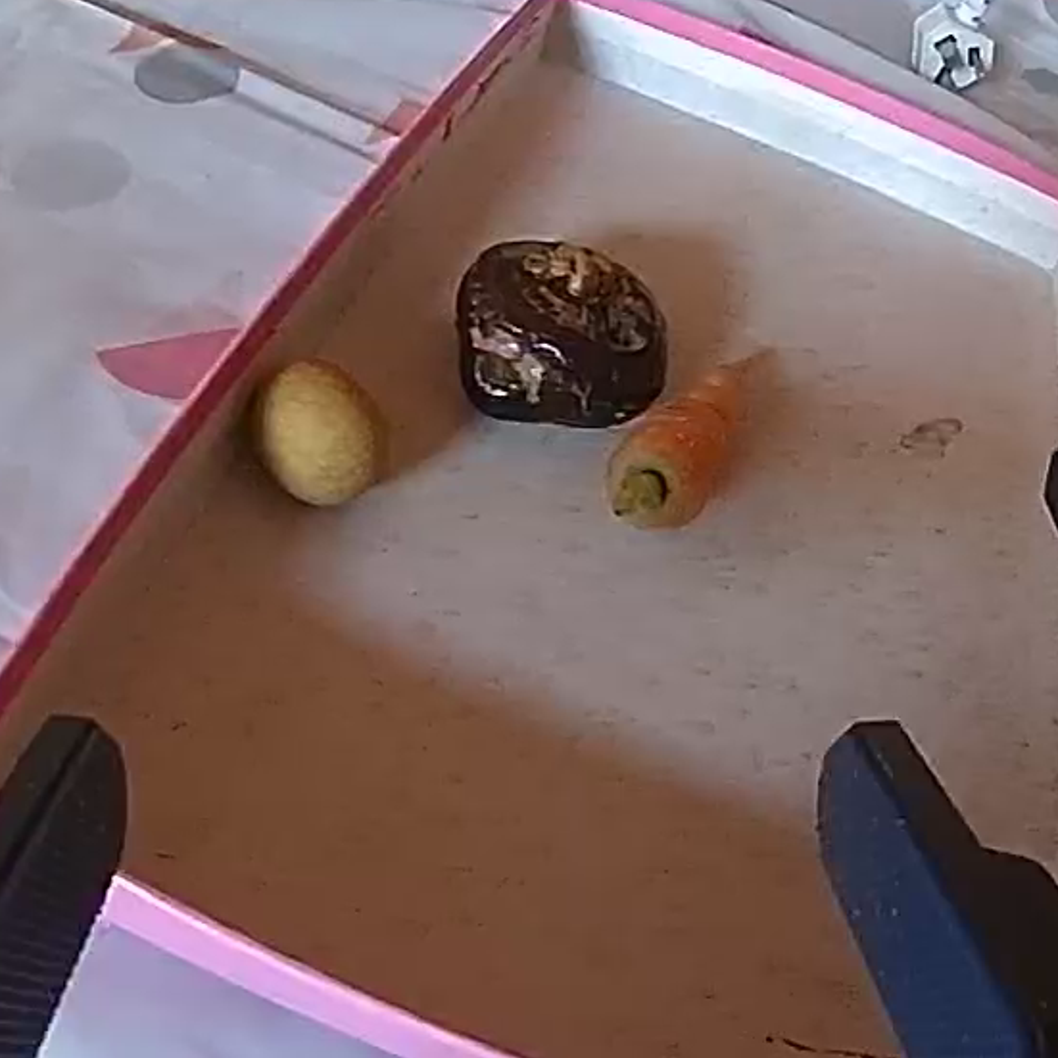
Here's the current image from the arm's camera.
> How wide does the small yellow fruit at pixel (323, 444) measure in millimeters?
26
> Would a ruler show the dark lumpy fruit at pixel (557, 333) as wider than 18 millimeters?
yes
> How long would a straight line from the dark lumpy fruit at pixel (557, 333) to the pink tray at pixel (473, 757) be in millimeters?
87
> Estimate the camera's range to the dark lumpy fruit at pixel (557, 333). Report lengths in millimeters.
236
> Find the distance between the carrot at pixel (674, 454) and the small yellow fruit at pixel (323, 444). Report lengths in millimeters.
66
